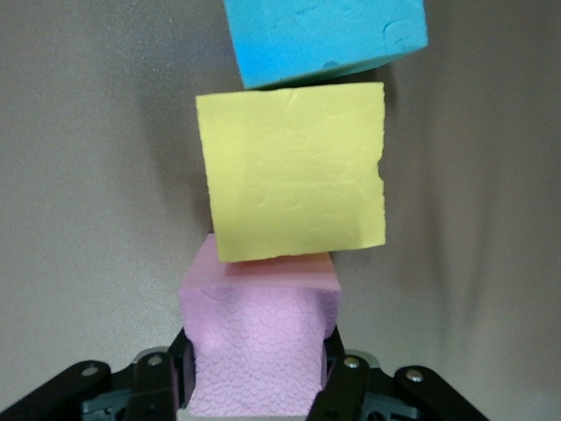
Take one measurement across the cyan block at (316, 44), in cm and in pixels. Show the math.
Physical span ≈ 6.4 cm
Endpoints: (232, 44), (427, 44)
Apparent span = 427 - 232 = 195 px
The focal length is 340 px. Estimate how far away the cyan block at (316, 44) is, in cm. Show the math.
Distance = focal length · physical span / apparent span = 340 · 6.4 / 195 = 11.2 cm
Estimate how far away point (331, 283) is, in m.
0.127
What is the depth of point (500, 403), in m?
0.237
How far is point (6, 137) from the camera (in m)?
0.155
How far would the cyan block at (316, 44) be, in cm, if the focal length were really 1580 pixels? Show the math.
Distance = focal length · physical span / apparent span = 1580 · 6.4 / 195 = 51.9 cm
